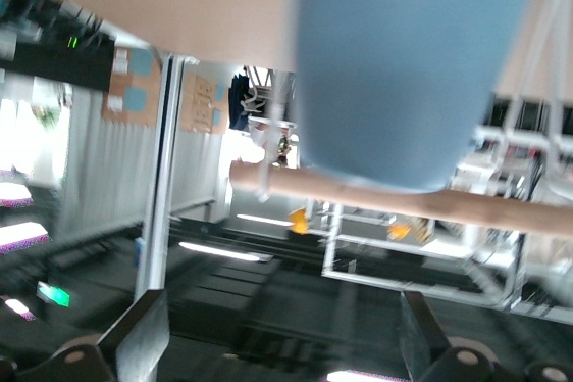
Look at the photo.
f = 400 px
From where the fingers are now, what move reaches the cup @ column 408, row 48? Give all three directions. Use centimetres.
3.8 cm right; 9.9 cm up; 4.6 cm back
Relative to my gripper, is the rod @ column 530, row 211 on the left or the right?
right
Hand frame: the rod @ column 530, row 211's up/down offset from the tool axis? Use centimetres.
4.3 cm up
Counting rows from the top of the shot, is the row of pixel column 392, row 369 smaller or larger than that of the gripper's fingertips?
larger
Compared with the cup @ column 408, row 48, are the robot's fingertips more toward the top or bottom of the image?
bottom
